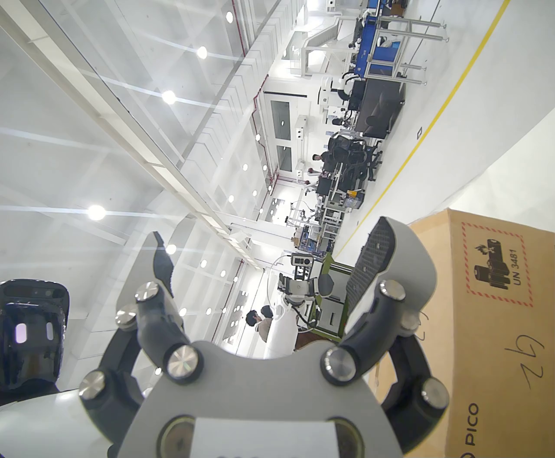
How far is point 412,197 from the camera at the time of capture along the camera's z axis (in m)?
2.346

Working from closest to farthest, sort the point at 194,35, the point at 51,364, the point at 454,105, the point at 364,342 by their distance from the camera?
the point at 364,342
the point at 51,364
the point at 454,105
the point at 194,35

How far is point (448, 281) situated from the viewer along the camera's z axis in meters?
0.219

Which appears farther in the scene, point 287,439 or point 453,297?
point 453,297

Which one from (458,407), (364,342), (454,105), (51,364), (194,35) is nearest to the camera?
(364,342)

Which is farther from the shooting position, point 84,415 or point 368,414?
point 84,415

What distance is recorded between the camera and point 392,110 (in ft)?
12.285

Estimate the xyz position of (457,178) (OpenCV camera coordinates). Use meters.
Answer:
(1.528, -0.355, 1.563)

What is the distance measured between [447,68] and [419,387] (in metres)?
3.292

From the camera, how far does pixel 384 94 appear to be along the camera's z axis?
3.567 meters

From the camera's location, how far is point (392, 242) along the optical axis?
0.278ft

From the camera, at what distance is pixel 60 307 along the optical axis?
0.407 m

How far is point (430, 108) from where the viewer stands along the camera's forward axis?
2.327 metres

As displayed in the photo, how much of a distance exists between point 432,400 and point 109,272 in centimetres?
452.6

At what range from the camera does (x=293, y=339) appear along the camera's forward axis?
60.8cm

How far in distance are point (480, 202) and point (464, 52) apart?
2.513m

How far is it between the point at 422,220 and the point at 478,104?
6.674 feet

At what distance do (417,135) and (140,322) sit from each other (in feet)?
11.241

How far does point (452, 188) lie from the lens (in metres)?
1.604

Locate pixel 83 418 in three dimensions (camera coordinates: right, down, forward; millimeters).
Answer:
(-260, 276, 259)

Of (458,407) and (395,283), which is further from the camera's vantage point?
(458,407)

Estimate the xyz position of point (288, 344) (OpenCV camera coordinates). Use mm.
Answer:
(58, 356, 599)

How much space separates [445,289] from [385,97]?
455.8cm
